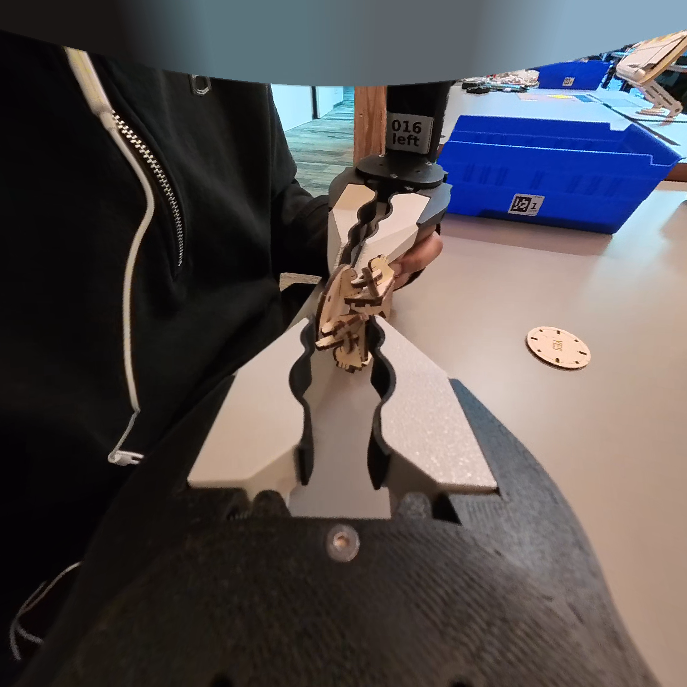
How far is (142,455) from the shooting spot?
0.622 feet

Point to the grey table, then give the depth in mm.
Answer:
(520, 282), 349 mm

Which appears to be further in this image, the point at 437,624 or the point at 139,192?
the point at 139,192

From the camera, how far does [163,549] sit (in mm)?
52

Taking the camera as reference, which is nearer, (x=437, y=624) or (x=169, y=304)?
(x=437, y=624)

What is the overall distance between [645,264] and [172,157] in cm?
53.9

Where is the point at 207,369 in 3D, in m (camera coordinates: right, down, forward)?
(-0.116, 0.022, 0.247)

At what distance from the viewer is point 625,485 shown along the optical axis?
0.626 feet

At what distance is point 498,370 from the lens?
0.258 m

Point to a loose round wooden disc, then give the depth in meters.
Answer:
(558, 347), 0.272 meters

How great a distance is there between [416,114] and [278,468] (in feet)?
0.859

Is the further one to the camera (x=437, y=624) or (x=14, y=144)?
(x=14, y=144)

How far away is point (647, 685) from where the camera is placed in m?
0.040

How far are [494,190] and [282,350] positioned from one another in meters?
0.474

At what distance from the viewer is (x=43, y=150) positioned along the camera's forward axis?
0.134 metres

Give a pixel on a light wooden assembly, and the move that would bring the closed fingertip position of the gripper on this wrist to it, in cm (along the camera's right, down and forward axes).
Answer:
[349, 316], offset (0.3, 0.1, -0.7)

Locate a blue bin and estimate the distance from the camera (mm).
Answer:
(558, 167), 386 mm

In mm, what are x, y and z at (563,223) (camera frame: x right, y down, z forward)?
(334, -182, 438)

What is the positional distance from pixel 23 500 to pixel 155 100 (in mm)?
249

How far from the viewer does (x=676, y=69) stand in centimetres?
261.9

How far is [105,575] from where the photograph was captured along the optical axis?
0.049 m
